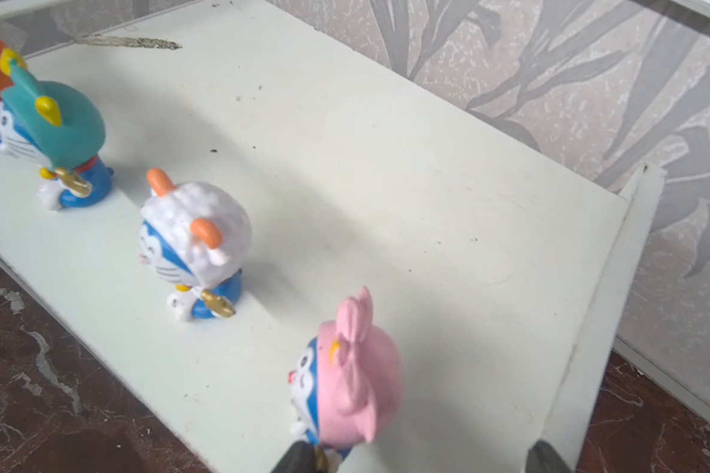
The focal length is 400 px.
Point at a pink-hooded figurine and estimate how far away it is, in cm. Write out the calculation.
Position in the image: (347, 383)
Opposite edges: (309, 342), (392, 418)
Size in the image = sqrt((392 - 309)**2 + (418 - 342)**2) = 113 px
Actual size ~ 2.5 cm
Distance = focal length * actual size / size in the image = 400 * 2.5 / 113 = 8.8 cm
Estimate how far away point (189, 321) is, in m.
0.137
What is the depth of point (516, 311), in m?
0.159
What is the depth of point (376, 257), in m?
0.165
